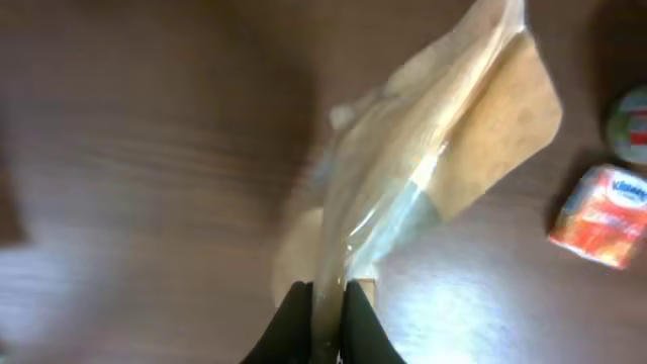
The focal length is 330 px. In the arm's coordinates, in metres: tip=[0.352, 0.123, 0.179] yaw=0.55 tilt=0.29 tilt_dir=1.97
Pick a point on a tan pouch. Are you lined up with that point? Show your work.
Tan pouch: at (445, 152)
Where the gripper would land: (312, 190)
Offset right in the image ≈ 0.116 m
Offset up in the image ≈ 0.032 m
Image right, in the arm's axes = (cos(yaw), sin(yaw)) = (cos(0.55), sin(0.55)) = (0.853, 0.523)
Image up, in the arm's axes = (-sin(yaw), cos(yaw)) = (-0.523, 0.853)
Move = offset right × image right + offset up × image up = 0.116 × (0.853, 0.523) + 0.032 × (-0.523, 0.853) = (0.082, 0.088) m
Target = tip + move = (0.352, 0.123) + (0.082, 0.088) = (0.434, 0.211) m
Length of the move = √(0.082² + 0.088²) = 0.120 m
Lined up (within 0.02 m)? 0.120 ≥ 0.02, so no
